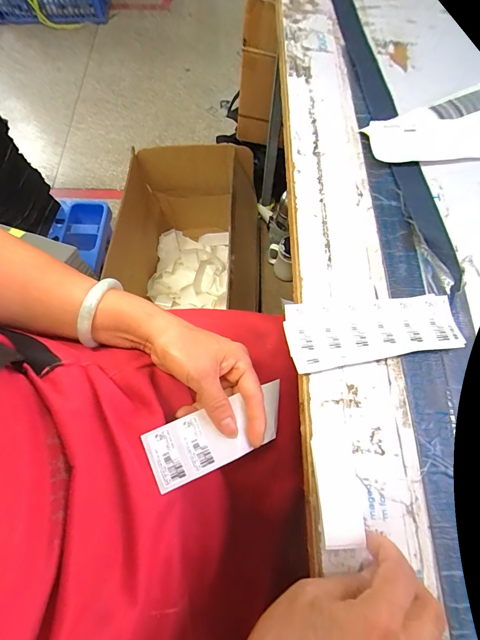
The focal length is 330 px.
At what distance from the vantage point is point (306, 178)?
1.290ft

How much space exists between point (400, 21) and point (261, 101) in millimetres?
460

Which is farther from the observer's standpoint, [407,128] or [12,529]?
[407,128]

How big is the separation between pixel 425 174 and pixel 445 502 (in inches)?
13.85

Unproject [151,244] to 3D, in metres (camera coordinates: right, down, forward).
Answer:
(-0.309, -0.265, 1.143)

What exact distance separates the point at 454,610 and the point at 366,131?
48.7 cm

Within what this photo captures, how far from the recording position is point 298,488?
37.3 centimetres

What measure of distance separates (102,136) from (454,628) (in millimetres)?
1729

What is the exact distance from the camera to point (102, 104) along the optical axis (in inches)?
60.51

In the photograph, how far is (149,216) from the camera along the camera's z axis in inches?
42.39

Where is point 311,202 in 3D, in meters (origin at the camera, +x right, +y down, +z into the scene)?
(0.082, -0.135, 0.375)

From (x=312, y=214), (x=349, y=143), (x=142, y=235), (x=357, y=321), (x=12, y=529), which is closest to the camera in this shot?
(x=12, y=529)

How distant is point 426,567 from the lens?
246 millimetres

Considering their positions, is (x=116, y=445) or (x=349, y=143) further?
(x=349, y=143)

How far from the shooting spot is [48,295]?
296 mm

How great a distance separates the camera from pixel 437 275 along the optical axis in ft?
1.101

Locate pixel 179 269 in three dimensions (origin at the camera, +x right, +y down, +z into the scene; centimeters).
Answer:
(-20.9, -17.3, 113.1)

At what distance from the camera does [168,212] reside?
1.131m

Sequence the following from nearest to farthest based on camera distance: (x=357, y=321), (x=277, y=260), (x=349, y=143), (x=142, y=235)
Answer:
(x=357, y=321), (x=349, y=143), (x=277, y=260), (x=142, y=235)

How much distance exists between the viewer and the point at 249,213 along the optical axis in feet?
3.363

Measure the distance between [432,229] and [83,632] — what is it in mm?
438

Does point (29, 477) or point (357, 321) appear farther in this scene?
point (357, 321)

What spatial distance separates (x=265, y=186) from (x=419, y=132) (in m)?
0.648
